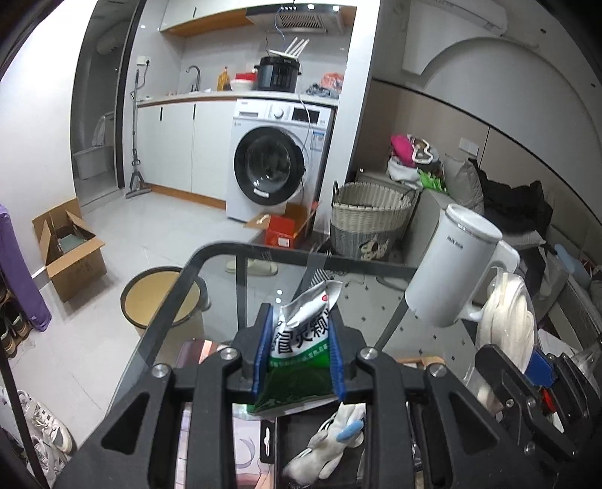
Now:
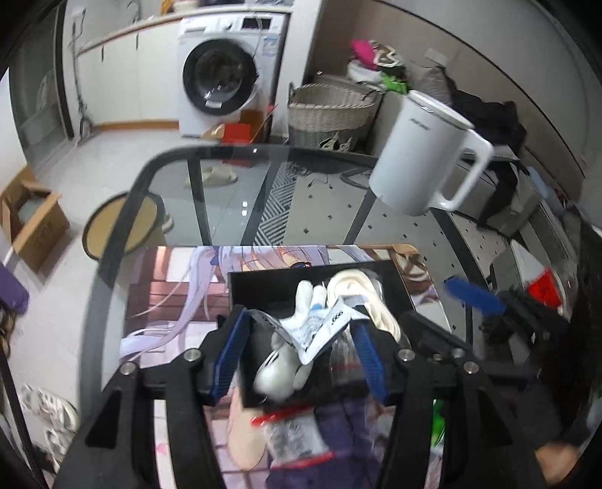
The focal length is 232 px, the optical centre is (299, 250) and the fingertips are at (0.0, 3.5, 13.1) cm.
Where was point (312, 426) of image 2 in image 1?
out of view
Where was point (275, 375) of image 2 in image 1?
[305, 466]
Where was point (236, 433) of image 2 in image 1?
out of view
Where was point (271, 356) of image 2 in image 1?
[304, 452]
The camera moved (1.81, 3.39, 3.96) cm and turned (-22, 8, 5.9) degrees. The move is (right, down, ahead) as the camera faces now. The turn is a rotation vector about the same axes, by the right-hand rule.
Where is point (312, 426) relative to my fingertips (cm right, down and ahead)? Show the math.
In image 1: out of view, so can't triangulate
Depth ≈ 16.7 cm
Right of the camera ≈ 1.2 cm
Down from the camera ≈ 16.2 cm
Offset = (right, down, depth) - fingertips = (1.2, 16.2, 16.7) - (0.0, 3.5, 13.1) = (1.2, 12.7, 3.6) cm
Between the fingers? no
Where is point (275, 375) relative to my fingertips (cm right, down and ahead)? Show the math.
In image 1: (305, 466)
Lens distortion: too large to triangulate
Depth ≈ 17.6 cm
Right of the camera ≈ -2.0 cm
Down from the camera ≈ 10.6 cm
Offset = (right, down, depth) - fingertips = (-2.0, 10.6, 17.6) - (0.0, 3.5, 13.1) = (-2.0, 7.1, 4.5) cm
Between the fingers? no
